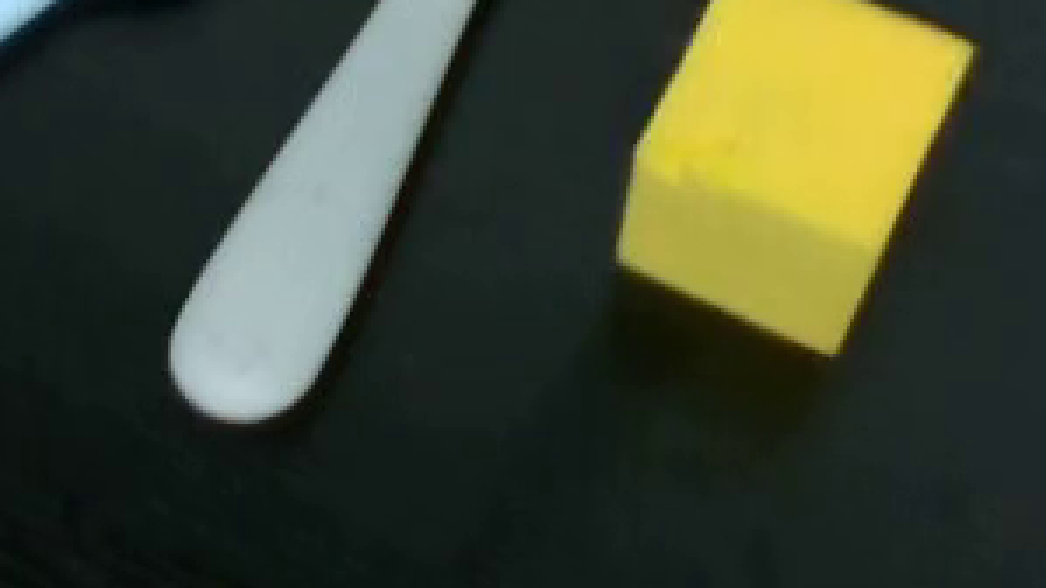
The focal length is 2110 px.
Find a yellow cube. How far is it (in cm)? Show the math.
Location: (809, 103)
Edges: (666, 95), (902, 202)
Size in pixels = sqrt((902 - 666)^2 + (202 - 95)^2) = 259 px
Physical size ≈ 3.3 cm
Distance = focal length * physical size / size in pixels = 2110 * 3.3 / 259 = 26.9 cm
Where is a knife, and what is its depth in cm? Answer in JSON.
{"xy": [271, 299], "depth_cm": 30.3}
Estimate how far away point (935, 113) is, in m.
0.280
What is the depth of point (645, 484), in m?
0.293
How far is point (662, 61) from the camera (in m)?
0.324
